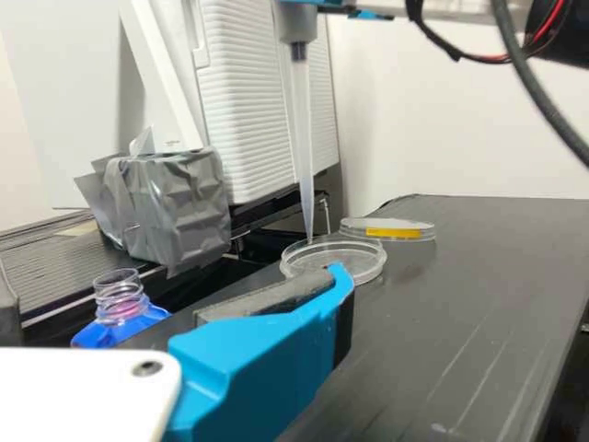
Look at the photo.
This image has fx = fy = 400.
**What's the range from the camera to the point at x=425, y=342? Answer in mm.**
Looks like 238mm.

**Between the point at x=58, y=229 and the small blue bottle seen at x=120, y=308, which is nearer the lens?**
The nearer one is the small blue bottle seen at x=120, y=308.

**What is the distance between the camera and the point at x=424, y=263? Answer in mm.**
It's roughly 353mm from the lens.

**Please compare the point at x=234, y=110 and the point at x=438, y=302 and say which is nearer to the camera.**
Looks like the point at x=438, y=302.

